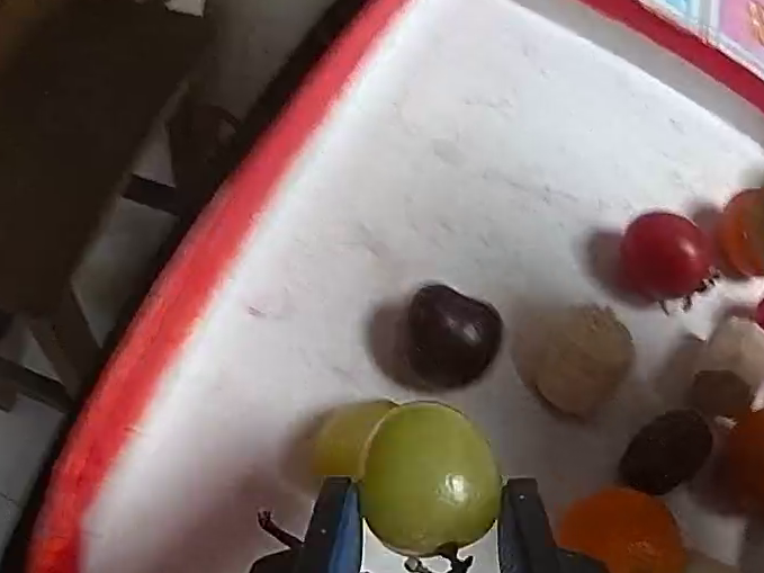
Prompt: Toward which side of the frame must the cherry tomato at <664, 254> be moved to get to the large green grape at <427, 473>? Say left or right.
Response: Left

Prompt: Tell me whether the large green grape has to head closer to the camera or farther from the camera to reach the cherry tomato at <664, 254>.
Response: Farther

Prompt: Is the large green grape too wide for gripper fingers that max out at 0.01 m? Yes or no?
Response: Yes

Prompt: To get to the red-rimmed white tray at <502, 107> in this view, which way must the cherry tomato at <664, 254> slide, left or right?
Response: Left

